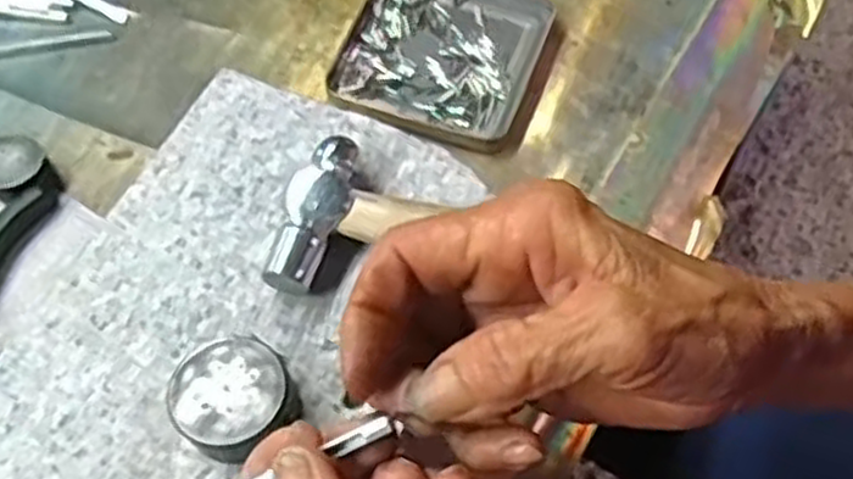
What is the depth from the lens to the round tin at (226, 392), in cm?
29.8
